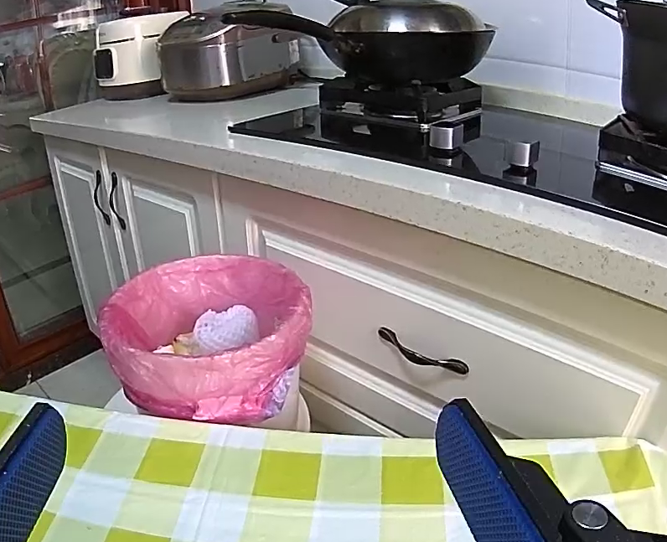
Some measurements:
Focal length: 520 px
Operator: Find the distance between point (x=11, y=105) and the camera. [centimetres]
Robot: Approx. 124.5 centimetres
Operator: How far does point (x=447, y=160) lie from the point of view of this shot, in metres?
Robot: Approx. 0.595 metres
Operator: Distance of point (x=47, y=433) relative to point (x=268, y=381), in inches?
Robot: Approx. 17.0 inches
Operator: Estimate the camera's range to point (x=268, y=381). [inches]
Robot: Approx. 20.6 inches
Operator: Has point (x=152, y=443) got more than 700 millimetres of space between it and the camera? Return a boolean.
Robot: False
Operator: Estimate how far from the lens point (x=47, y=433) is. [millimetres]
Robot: Approx. 97 millimetres
